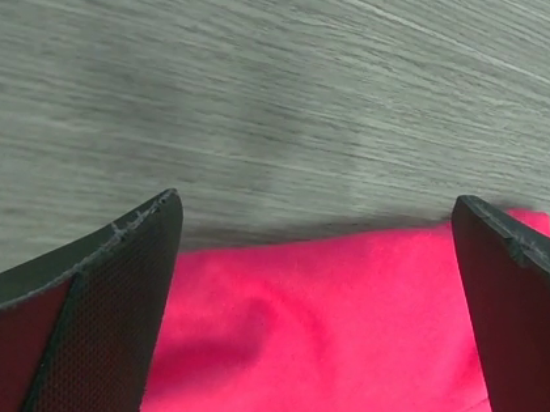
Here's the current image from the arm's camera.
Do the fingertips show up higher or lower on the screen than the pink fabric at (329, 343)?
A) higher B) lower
A
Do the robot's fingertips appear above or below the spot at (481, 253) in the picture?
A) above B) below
A
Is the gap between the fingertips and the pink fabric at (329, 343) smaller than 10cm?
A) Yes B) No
A
